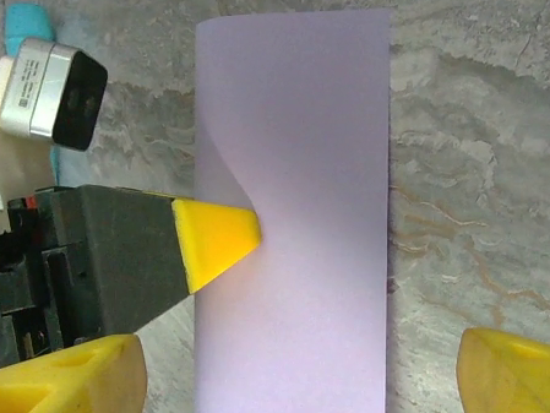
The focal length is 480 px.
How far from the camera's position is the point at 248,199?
0.795ft

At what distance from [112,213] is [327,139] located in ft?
0.317

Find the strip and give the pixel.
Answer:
[295, 284]

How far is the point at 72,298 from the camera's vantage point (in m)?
0.181

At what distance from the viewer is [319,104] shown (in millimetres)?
215

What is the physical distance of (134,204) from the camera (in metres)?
0.175

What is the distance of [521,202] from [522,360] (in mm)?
95

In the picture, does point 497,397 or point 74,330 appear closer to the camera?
point 497,397

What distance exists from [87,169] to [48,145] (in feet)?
0.823

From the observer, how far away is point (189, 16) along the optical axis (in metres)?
0.304

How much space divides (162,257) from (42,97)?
89mm

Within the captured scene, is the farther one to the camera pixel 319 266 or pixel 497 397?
pixel 319 266

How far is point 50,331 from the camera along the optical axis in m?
0.178

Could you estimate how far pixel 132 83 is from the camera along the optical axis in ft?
1.219

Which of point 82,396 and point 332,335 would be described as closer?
point 82,396

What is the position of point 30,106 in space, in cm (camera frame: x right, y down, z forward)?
(-10.1, -4.2, 20.0)

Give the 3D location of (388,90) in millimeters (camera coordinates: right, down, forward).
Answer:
(47, -48, 192)

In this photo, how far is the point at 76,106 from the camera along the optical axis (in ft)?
0.704
